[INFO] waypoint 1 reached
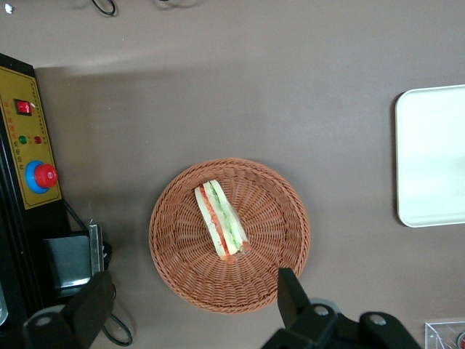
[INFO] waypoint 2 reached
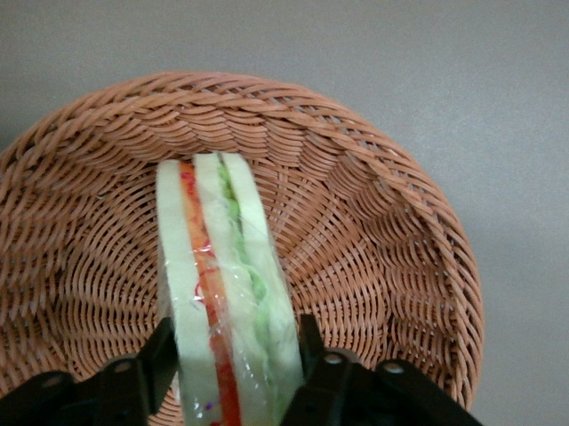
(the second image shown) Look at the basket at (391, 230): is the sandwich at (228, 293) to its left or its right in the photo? Left.
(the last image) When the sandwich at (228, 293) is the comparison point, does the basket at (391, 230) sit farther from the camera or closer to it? Farther.
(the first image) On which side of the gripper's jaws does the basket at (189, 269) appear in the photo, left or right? Left.
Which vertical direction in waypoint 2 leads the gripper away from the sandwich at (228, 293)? Down.
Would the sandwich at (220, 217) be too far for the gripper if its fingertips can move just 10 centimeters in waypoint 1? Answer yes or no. Yes.
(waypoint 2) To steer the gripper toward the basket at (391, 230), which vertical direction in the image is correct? Up.
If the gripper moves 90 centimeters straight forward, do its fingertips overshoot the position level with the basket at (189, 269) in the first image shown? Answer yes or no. Yes.
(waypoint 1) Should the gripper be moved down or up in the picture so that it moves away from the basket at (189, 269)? Up.
